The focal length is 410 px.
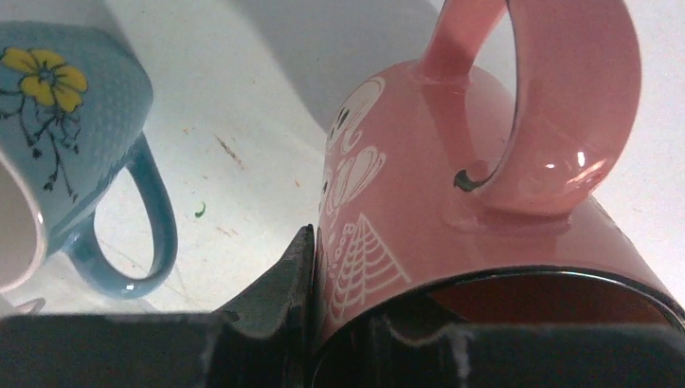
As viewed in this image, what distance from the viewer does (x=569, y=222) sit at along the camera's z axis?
77 millimetres

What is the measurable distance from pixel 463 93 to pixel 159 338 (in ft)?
0.372

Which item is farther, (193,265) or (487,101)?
(193,265)

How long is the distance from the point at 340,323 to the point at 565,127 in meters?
0.053

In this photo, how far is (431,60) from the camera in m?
0.129

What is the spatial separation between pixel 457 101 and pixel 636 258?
0.202 feet

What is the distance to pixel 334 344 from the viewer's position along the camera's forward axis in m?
0.086

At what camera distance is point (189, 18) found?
0.187 m

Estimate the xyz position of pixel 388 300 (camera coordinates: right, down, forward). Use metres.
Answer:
(0.009, 0.020, 0.075)

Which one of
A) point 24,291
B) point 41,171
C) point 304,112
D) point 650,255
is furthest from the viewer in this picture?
point 24,291

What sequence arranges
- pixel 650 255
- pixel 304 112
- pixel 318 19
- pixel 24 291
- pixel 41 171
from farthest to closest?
pixel 24 291
pixel 650 255
pixel 304 112
pixel 318 19
pixel 41 171

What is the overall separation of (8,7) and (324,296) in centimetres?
21.1

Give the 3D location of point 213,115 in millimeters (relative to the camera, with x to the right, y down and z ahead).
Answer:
(-67, -41, 211)

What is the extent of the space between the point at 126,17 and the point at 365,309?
0.601 ft

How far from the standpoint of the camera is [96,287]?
15.5 centimetres

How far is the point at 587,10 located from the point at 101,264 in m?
0.165

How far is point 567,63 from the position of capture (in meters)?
0.061

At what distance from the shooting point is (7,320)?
3.4 cm

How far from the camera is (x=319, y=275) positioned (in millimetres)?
103

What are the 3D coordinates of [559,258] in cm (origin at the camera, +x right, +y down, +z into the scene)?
(3.8, 1.1, 7.1)

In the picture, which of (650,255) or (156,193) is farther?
(650,255)

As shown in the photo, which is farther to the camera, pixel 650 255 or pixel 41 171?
pixel 650 255

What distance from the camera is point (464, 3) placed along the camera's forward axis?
0.103m
